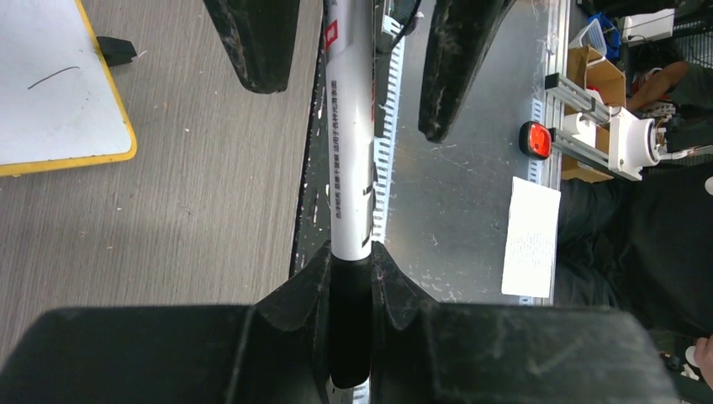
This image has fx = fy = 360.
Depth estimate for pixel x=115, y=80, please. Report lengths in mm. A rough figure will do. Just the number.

320

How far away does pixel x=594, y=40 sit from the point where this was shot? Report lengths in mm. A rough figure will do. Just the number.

2493

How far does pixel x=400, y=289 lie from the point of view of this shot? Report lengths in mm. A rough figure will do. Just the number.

93

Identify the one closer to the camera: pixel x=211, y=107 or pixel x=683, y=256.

pixel x=211, y=107

